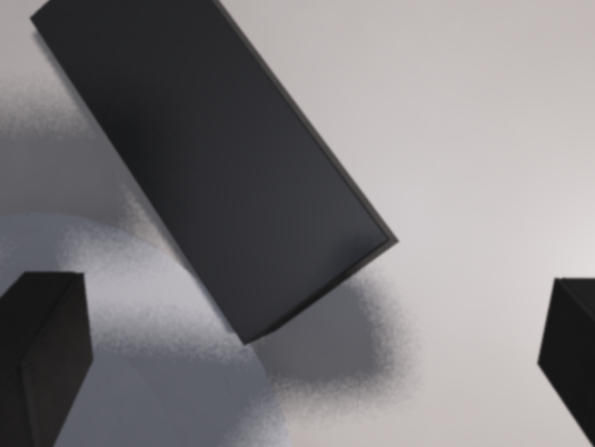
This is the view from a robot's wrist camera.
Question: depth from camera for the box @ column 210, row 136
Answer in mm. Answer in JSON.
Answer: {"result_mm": 232}

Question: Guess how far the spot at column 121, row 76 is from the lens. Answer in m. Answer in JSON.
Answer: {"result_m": 0.242}

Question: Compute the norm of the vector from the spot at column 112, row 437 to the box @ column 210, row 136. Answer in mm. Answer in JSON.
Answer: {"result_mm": 149}

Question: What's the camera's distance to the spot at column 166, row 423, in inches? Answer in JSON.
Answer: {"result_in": 10.8}

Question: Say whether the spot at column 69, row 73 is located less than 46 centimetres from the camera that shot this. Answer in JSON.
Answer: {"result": true}

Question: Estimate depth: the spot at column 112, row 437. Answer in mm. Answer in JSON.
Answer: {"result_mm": 281}

